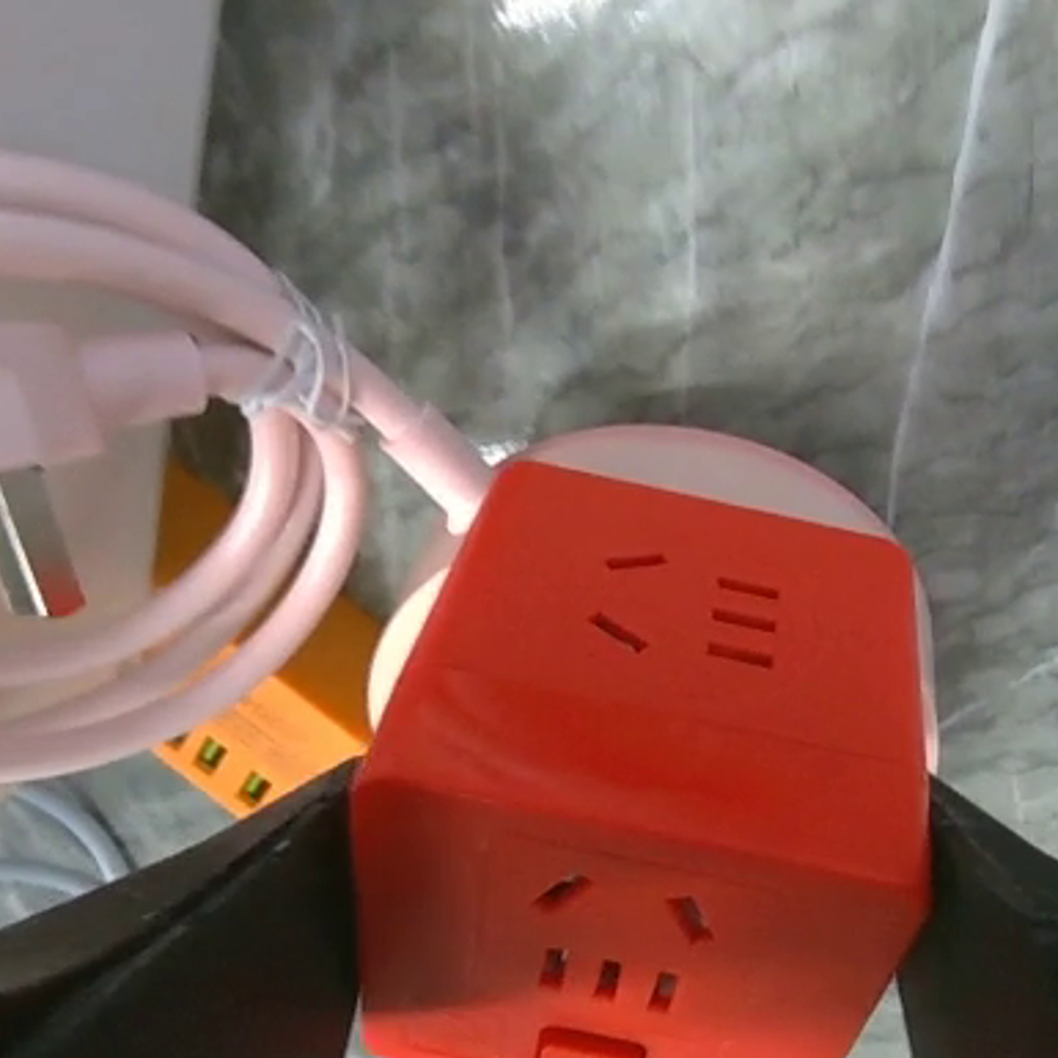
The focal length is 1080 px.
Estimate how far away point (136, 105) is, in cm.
14.8
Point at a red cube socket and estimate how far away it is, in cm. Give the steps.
Pixel: (641, 845)
Edge pixels: (374, 743), (927, 862)
Apparent size = √((927 − 374)² + (862 − 743)²) = 566 px
Actual size ≈ 5.7 cm
Distance from the camera = focal length × actual size ÷ apparent size = 1080 × 5.7 ÷ 566 = 10.9 cm
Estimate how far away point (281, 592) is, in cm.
19.0
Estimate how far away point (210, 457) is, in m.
0.236
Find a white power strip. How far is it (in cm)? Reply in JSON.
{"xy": [92, 83], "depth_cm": 13.8}
